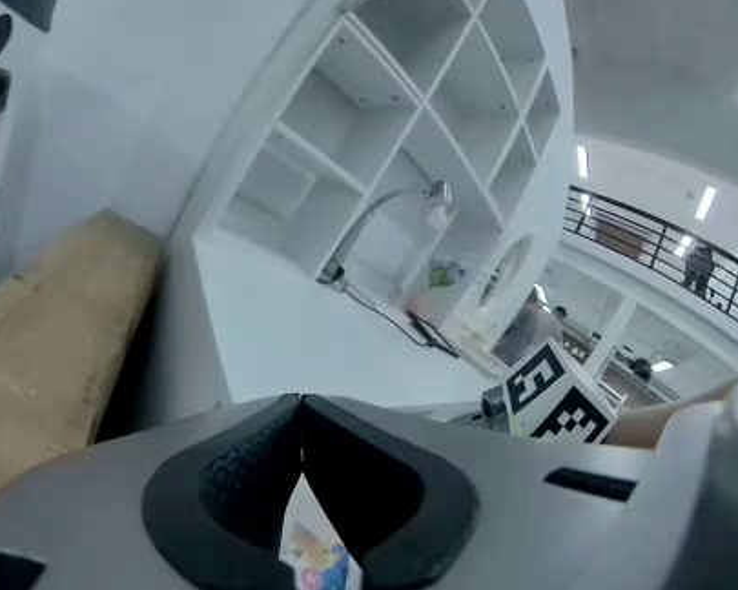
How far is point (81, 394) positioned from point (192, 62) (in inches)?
26.87

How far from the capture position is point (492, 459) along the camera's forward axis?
0.069 m

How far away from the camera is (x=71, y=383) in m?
0.149

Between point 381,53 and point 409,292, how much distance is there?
84.4 cm

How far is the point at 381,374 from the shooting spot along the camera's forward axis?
1.418 ft

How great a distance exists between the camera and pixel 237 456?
0.221 feet

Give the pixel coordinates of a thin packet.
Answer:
(319, 576)

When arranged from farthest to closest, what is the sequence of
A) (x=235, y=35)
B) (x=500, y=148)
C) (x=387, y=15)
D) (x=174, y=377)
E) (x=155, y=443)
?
(x=500, y=148) → (x=387, y=15) → (x=235, y=35) → (x=174, y=377) → (x=155, y=443)

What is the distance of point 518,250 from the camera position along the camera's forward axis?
196.3 centimetres

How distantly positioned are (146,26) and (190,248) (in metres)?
0.535

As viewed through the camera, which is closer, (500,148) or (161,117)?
(161,117)

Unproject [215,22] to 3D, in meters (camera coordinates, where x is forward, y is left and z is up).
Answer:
(0.377, 0.311, 0.621)

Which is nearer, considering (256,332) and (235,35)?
(256,332)

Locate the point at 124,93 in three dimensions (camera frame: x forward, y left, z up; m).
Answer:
(0.344, 0.508, 0.435)

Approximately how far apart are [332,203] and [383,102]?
29.3 centimetres

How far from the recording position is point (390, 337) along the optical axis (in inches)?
26.17

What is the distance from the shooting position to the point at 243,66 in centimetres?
47.2

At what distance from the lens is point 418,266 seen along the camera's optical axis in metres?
1.240
